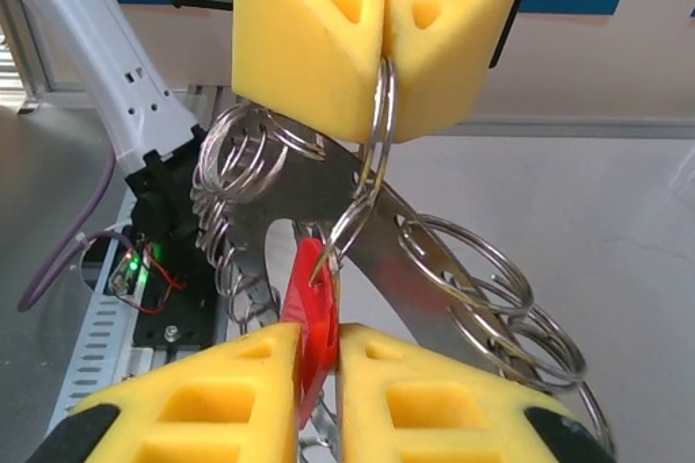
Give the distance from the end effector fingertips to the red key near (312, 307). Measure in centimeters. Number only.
0.8
